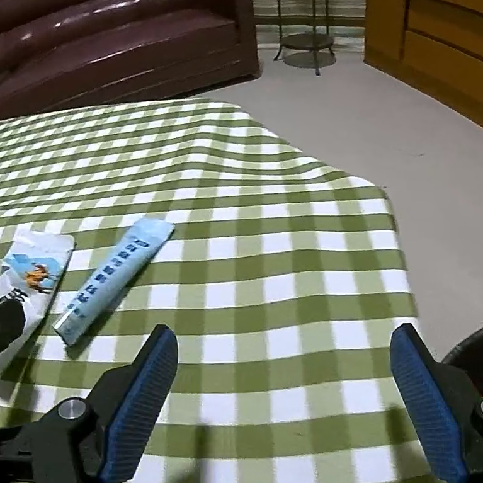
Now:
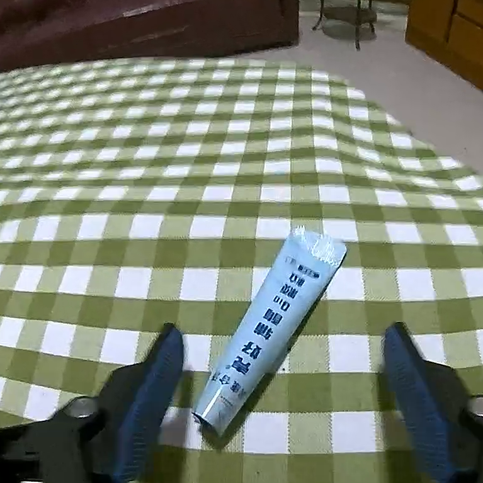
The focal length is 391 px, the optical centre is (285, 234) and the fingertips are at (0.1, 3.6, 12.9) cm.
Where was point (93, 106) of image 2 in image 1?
[39, 149]
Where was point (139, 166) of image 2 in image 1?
[64, 190]
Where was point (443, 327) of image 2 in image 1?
[237, 278]
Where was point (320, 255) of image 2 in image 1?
[153, 233]
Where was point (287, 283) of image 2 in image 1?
[123, 250]
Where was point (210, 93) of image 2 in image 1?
[125, 130]
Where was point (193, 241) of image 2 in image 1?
[80, 233]
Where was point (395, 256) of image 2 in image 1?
[210, 230]
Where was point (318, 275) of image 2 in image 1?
[148, 245]
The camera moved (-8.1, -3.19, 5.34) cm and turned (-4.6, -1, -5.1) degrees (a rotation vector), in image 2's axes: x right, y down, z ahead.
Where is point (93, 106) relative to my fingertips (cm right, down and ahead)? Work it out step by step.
Same point in image 1: (39, 149)
Lens distortion: too large to triangulate
Depth by eye ≈ 28.7 cm
Right of the camera ≈ -16.1 cm
Down from the camera ≈ -10.8 cm
Offset = (right, down, depth) − fingertips = (-16.1, -10.8, 28.7) − (0.1, 3.6, 12.9) = (-16.2, -14.4, 15.8) cm
Between the fingers? no
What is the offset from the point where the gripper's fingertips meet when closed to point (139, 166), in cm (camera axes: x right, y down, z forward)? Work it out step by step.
Same point in image 1: (64, 190)
Lens distortion: too large to triangulate
Depth by eye ≈ 22.5 cm
Right of the camera ≈ -8.9 cm
Down from the camera ≈ -4.2 cm
Offset = (right, down, depth) − fingertips = (-8.9, -4.2, 22.5) − (0.1, 3.6, 12.9) = (-9.0, -7.8, 9.6) cm
Between the fingers? no
